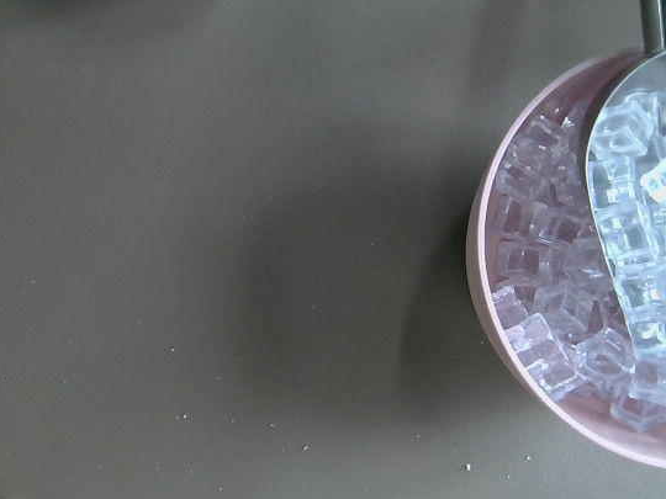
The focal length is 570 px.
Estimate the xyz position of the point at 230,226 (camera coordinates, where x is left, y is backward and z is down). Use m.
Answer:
(0.064, -0.350, -0.014)

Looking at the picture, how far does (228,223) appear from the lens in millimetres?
350

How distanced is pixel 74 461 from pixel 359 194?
0.764ft

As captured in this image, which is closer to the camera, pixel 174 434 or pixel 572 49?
pixel 174 434

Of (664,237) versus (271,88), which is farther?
(271,88)

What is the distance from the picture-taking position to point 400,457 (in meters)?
0.342

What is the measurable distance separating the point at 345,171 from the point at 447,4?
0.133 m

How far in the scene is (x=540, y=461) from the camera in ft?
1.149

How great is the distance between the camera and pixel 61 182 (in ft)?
1.125

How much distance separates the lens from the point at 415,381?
349 mm

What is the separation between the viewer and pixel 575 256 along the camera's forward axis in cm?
30.7

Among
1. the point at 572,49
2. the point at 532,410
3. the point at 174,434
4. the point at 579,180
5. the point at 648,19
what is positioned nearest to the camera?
the point at 648,19

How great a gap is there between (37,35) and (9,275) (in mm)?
151

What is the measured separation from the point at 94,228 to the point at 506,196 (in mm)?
246

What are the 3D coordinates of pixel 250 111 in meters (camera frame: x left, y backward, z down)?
(0.052, -0.361, -0.087)

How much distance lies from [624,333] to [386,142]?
17.5 cm

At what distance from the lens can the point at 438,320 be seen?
0.355 metres

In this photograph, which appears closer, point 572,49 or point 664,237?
point 664,237

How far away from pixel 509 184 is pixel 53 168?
271mm

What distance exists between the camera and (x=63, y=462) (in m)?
0.323

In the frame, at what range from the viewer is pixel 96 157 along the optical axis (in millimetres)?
347

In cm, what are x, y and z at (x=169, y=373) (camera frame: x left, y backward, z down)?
(9.7, -33.5, 7.4)

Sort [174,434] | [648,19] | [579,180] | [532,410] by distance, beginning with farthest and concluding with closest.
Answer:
1. [532,410]
2. [174,434]
3. [579,180]
4. [648,19]
